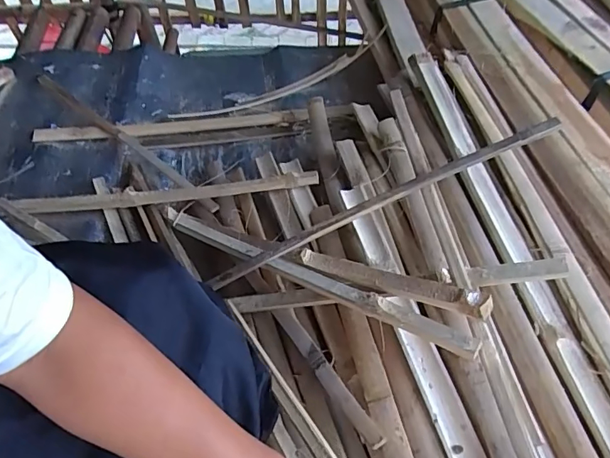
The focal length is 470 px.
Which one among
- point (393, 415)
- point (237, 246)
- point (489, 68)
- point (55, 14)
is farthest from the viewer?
point (55, 14)

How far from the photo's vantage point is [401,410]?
1.569 ft

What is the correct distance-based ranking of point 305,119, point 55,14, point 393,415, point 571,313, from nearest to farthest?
point 393,415
point 571,313
point 305,119
point 55,14

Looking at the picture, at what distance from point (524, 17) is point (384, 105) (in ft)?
1.21

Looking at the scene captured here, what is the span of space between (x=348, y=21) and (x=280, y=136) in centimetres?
130.0

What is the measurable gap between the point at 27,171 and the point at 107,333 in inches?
24.43

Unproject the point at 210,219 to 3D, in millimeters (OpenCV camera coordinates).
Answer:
(-148, -14, 736)

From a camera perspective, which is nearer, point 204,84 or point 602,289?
point 602,289

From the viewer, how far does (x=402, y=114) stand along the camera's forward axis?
62.5 cm

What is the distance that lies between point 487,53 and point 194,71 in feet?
2.08

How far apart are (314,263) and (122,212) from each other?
0.35 metres

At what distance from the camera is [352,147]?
759 millimetres

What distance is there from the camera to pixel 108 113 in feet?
3.08

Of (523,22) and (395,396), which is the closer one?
(395,396)

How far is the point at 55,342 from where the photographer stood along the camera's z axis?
0.32 metres

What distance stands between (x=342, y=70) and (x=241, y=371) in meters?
0.81

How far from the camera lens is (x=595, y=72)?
84.5 cm

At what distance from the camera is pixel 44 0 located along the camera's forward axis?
169.8cm

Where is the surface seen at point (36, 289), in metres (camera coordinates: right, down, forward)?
(-0.175, 0.040, 0.305)

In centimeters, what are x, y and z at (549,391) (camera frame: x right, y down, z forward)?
(23.8, 15.9, 45.4)

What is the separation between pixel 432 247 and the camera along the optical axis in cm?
58.0

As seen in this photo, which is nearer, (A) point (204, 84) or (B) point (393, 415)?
(B) point (393, 415)

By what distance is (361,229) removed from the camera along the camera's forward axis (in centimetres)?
60.5
